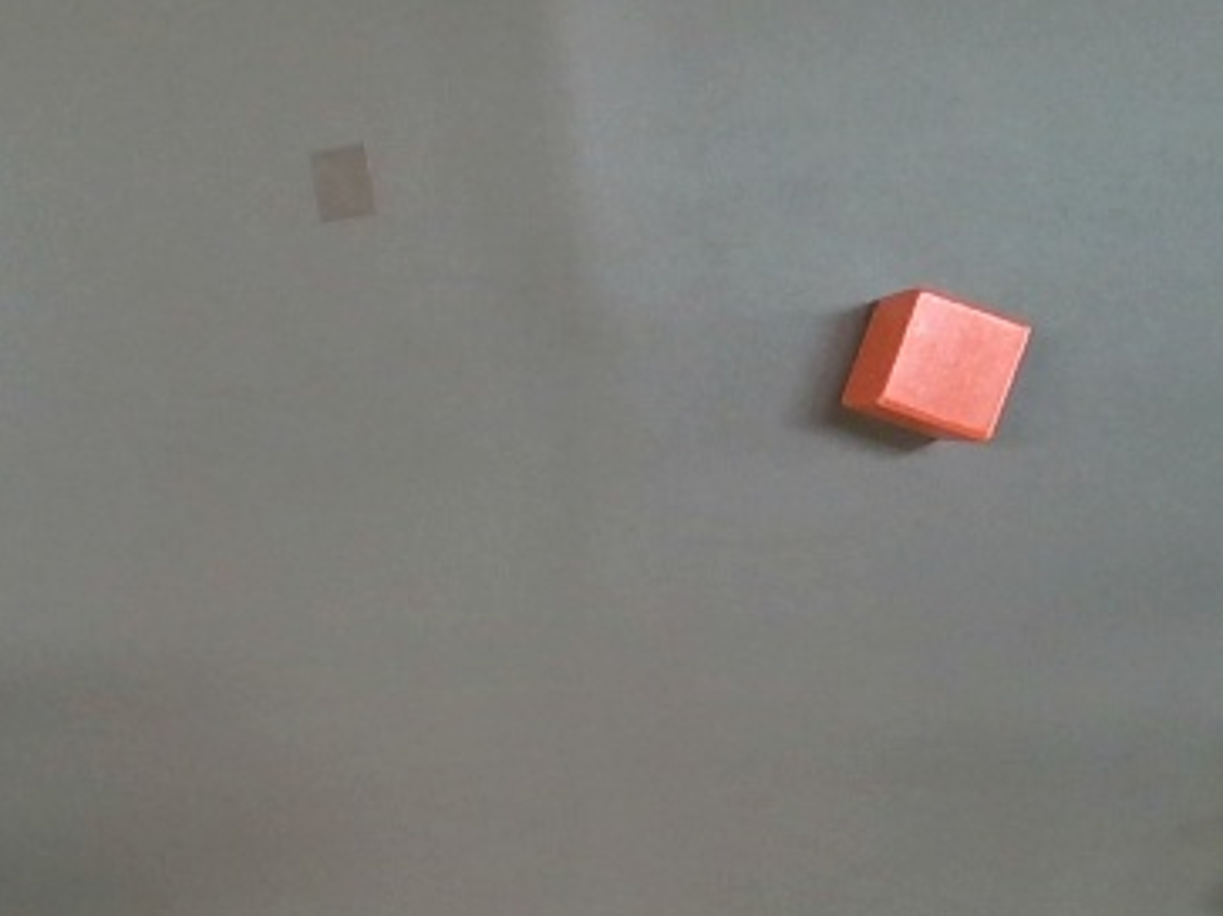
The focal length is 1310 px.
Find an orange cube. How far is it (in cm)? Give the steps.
Pixel: (934, 358)
Endpoints: (863, 338), (1009, 390)
Size in the image = √((1009 − 863)² + (390 − 338)²) = 155 px
Actual size ≈ 6.1 cm
Distance from the camera = focal length × actual size / size in the image = 1310 × 6.1 / 155 = 51.6 cm
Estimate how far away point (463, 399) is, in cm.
56.2
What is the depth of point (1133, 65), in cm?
54.6
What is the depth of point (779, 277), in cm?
55.6
